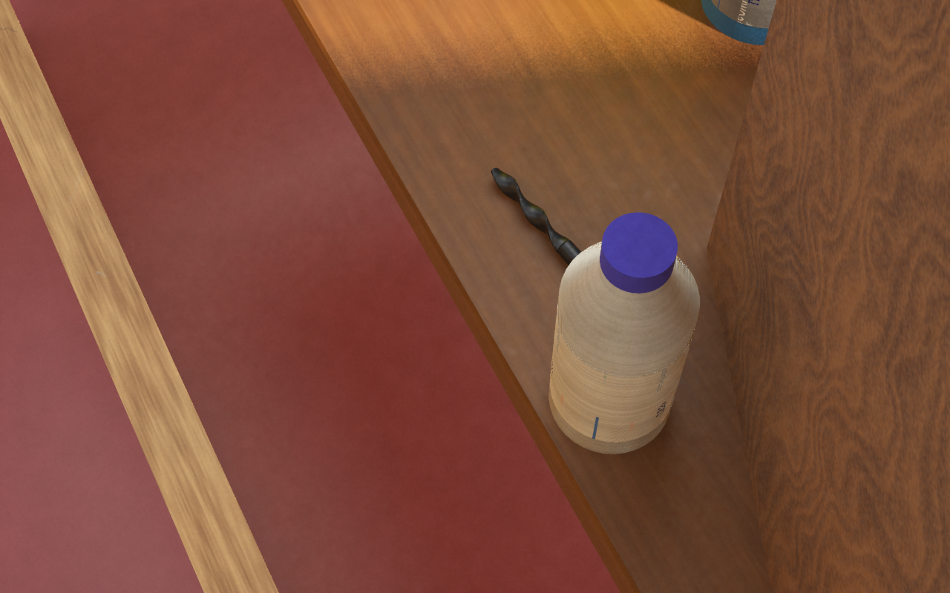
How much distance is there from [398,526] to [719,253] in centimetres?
97.5

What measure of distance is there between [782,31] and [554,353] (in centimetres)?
17.9

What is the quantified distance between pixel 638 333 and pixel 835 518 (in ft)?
0.35

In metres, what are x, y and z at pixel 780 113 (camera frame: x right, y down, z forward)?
(0.122, -0.073, 0.561)

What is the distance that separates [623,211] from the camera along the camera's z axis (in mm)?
736

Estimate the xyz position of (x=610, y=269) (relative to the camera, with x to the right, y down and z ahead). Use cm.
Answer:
(5.4, -1.1, 55.4)

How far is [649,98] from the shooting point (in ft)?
2.53

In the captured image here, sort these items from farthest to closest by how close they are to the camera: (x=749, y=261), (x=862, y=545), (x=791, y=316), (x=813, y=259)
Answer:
(x=749, y=261)
(x=791, y=316)
(x=813, y=259)
(x=862, y=545)

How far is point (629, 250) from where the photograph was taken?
55.4 centimetres

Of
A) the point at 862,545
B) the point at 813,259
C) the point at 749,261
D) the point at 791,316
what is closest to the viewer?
the point at 862,545

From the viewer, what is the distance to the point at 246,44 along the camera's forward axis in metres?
1.93

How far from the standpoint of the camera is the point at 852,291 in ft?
1.59

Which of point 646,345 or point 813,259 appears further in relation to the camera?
point 646,345

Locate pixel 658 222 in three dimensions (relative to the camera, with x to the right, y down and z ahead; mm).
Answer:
(73, -30, 560)

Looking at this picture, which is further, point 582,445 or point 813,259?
point 582,445

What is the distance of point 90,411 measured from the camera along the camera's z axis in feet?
5.49

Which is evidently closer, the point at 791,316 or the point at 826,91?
the point at 826,91

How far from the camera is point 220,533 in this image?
16.96 inches

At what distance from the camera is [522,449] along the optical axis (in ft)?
5.41

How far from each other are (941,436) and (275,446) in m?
1.30

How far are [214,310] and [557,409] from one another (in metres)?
1.13

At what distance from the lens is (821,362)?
0.53m

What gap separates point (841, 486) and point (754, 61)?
334 mm
